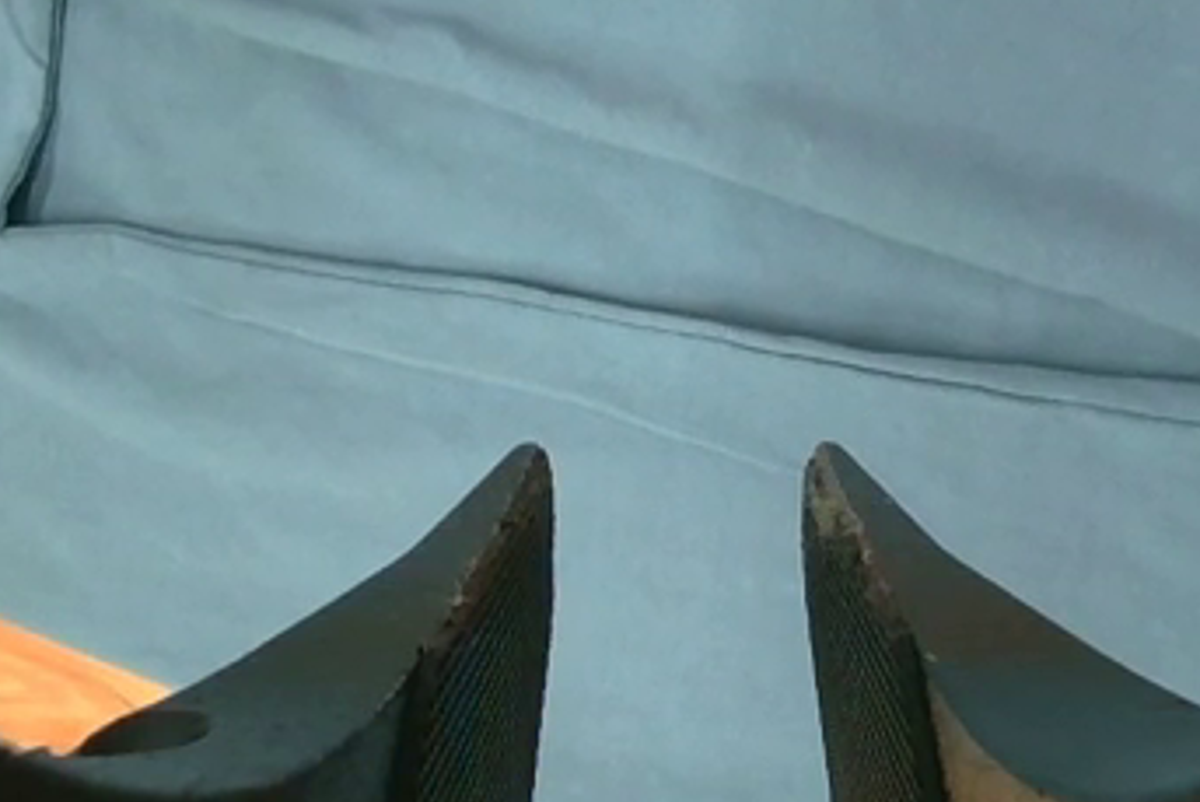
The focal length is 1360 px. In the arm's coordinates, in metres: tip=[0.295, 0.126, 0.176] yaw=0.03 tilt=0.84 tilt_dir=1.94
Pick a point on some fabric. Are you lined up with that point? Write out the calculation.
Fabric: at (169, 106)
Where the gripper would land if it went straight down: (938, 325)
Offset right in the picture ≈ -0.207 m
Offset up in the picture ≈ 0.052 m
Picture right, in the arm's axes = (cos(yaw), sin(yaw)) = (cos(0.03), sin(0.03)) = (1.000, 0.030)
Picture up, in the arm's axes = (-sin(yaw), cos(yaw)) = (-0.030, 1.000)
Move = offset right × picture right + offset up × picture up = -0.207 × (1.000, 0.030) + 0.052 × (-0.030, 1.000) = (-0.209, 0.046) m
New position = tip + move = (0.295, 0.126) + (-0.209, 0.046) = (0.086, 0.172) m
Length of the move = √((-0.209)² + 0.046²) = 0.214 m
Lined up (within 0.02 m)? 0.214 ≥ 0.02, so no
